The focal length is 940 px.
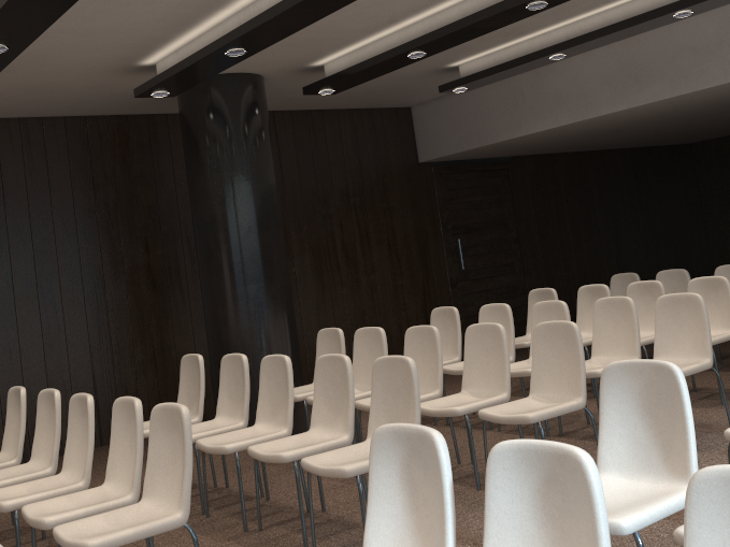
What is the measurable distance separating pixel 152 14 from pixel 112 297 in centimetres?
386

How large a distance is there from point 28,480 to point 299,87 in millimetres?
4971

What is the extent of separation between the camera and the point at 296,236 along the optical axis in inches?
408

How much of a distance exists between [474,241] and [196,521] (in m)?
6.84

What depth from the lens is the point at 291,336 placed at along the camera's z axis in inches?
326

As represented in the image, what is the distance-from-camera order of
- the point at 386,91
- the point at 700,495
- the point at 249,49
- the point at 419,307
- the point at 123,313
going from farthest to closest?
the point at 419,307
the point at 386,91
the point at 123,313
the point at 249,49
the point at 700,495

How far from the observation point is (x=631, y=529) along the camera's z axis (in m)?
3.13

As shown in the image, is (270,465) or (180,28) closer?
(180,28)

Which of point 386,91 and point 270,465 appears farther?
point 386,91

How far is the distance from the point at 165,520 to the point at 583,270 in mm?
9844

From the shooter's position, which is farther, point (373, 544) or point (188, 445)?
point (188, 445)

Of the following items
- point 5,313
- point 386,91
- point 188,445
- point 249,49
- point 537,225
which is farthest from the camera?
point 537,225

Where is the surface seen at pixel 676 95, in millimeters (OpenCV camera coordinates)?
(2801, -1604, 8401)

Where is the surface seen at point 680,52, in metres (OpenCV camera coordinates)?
(2.81, -1.98, 8.31)

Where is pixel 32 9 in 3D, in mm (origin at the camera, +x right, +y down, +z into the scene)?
(-1723, -1367, 4737)

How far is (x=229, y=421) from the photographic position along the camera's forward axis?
249 inches

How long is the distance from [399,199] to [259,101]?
3355mm

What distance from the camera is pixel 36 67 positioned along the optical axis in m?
6.87

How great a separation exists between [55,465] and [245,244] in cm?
300

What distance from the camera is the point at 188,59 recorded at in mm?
6540

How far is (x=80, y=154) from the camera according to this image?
29.5ft

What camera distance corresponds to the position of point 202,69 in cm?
670

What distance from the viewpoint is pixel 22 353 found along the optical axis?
339 inches
